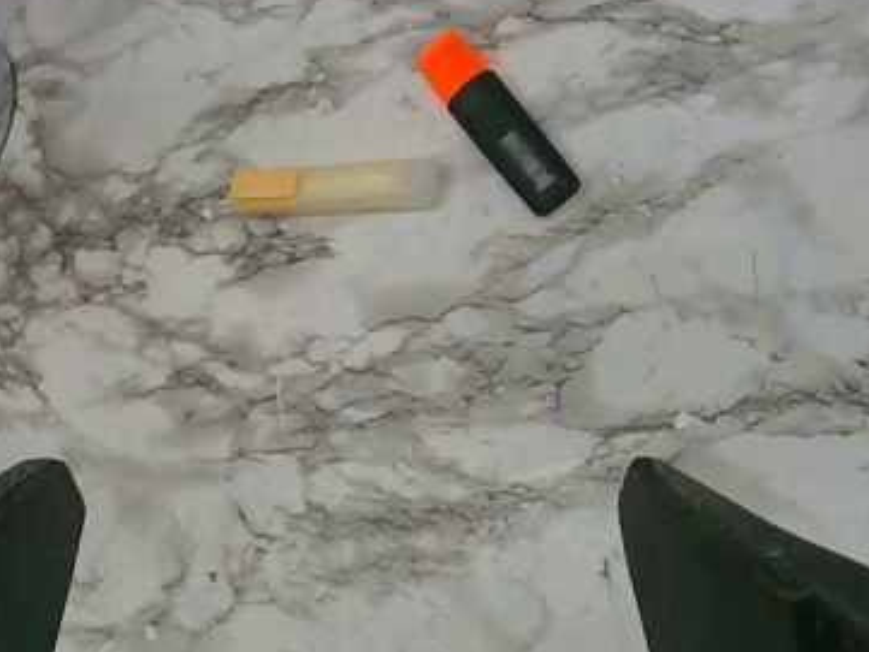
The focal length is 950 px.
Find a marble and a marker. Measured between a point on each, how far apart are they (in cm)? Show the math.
Marble: pixel (788, 1), depth ≈ 38.7 cm
Marker: pixel (465, 85), depth ≈ 43.6 cm
Offset across the image ≈ 13.1 cm
Depth offset = 43.6 - 38.7 = 4.9 cm
Distance = √(offset across the image² + depth offset²) = √(13.1² + 4.9²) = 14.0 cm
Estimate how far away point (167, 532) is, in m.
0.481
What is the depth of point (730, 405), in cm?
36.2
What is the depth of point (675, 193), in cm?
39.2
